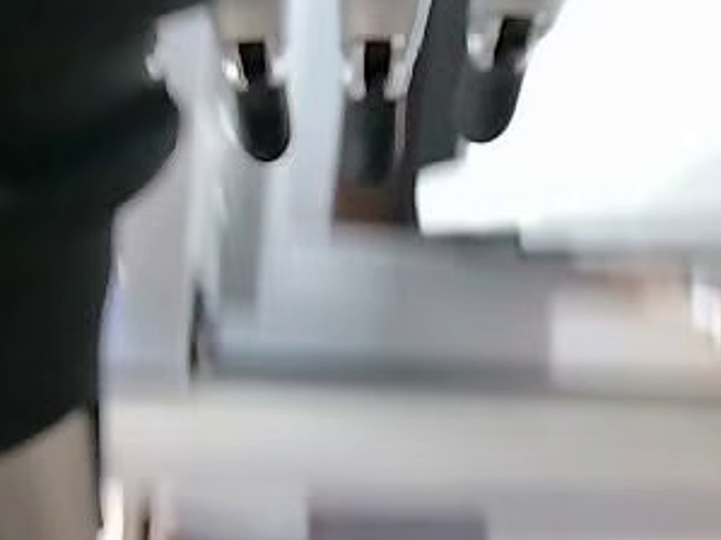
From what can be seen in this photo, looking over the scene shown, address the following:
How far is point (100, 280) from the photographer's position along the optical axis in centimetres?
8.1

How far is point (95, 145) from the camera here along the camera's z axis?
64mm

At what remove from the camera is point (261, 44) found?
0.506 ft

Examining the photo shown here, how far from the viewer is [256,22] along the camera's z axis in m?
0.148

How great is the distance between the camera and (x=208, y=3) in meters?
0.071
